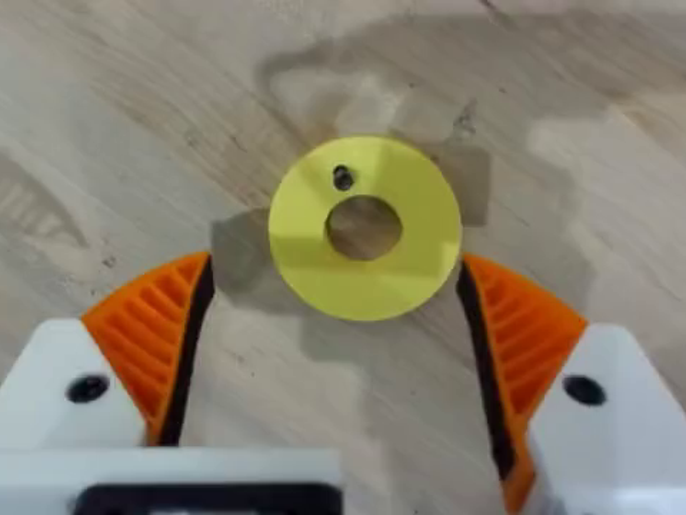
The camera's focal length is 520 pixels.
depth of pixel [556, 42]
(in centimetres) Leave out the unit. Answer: 23.1
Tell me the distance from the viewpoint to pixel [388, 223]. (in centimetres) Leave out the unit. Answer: 25.8
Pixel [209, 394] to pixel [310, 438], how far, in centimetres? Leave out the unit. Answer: 6.4
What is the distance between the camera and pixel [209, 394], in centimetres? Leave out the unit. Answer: 29.8
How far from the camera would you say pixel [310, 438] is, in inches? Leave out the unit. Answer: 11.9
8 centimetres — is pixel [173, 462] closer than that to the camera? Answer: no
